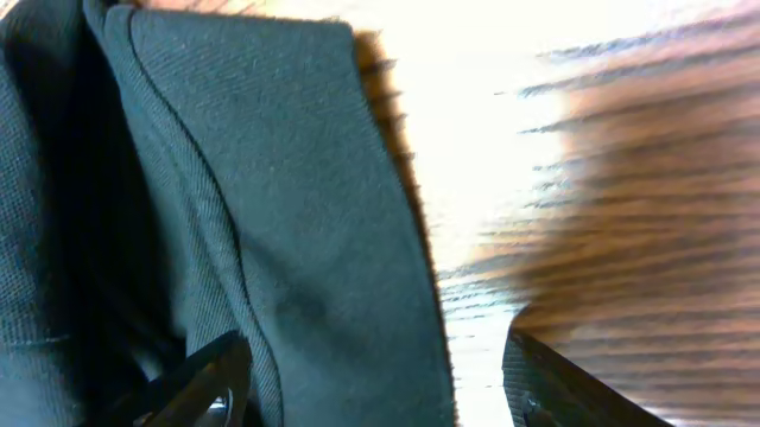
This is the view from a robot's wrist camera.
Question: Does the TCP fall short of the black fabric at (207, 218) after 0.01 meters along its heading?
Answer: yes

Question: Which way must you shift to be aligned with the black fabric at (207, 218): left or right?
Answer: Left.

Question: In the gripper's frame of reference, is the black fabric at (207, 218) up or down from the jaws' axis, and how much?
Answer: 0.025 meters up.

